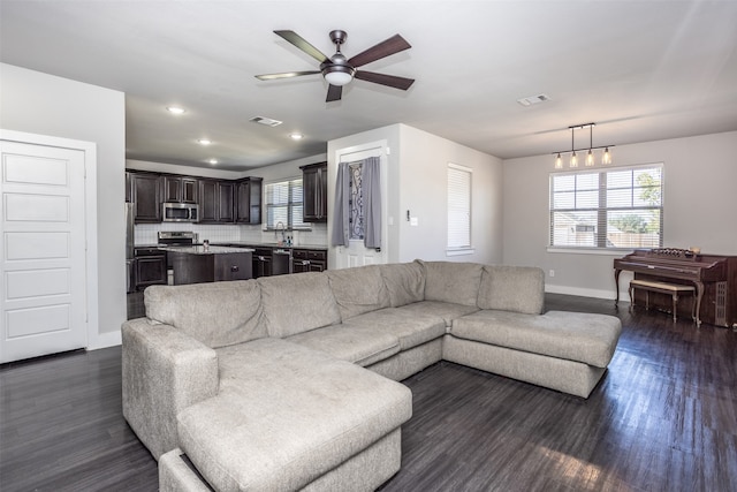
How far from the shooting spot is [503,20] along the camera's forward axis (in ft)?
8.56

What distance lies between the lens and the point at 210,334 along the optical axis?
234 cm

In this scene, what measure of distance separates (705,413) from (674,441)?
592mm

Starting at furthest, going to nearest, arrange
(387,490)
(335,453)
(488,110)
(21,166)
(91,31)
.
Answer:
(488,110) → (21,166) → (91,31) → (387,490) → (335,453)

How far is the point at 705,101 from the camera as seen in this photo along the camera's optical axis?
415 cm

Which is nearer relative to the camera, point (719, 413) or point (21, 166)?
point (719, 413)

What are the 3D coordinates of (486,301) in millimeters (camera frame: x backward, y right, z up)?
(-3645, 1149, -538)

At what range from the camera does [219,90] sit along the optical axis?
3.96 m

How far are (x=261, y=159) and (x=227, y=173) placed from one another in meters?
1.97

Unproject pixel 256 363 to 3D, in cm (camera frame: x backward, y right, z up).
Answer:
(-206, -62, -65)

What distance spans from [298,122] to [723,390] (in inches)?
203

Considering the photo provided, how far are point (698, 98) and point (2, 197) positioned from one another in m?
6.93

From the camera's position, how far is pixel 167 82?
147 inches

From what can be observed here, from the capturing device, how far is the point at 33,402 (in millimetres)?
2617

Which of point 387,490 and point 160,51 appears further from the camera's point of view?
point 160,51

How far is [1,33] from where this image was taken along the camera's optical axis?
2824 mm

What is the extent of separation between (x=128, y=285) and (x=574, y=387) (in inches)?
288

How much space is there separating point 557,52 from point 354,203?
3439 millimetres

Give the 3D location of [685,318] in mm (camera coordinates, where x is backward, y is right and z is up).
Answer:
(-5145, 4361, -997)

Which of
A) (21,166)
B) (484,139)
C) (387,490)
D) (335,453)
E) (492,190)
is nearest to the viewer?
(335,453)

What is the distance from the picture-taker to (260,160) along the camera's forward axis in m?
8.04

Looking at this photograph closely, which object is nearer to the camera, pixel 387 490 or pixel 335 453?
pixel 335 453

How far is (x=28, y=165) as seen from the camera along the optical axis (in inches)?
134
